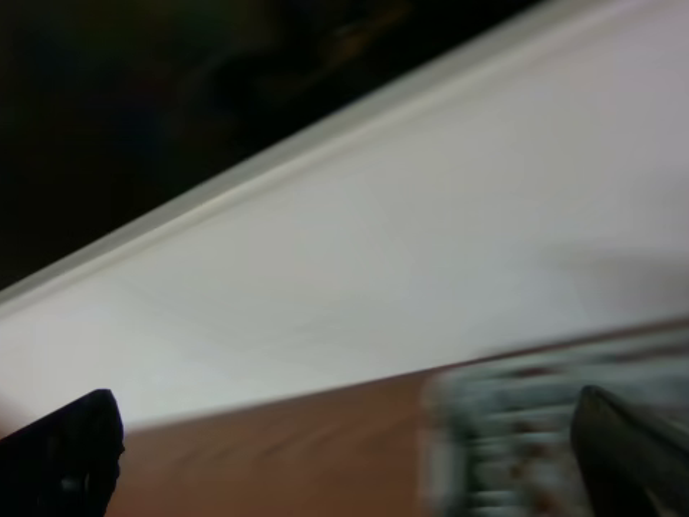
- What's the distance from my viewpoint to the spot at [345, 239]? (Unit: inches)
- 21.3 in.
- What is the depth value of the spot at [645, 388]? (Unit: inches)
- 18.5 in.
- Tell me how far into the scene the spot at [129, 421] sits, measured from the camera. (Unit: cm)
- 97.3 cm.
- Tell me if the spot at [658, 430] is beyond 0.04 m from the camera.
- Yes.
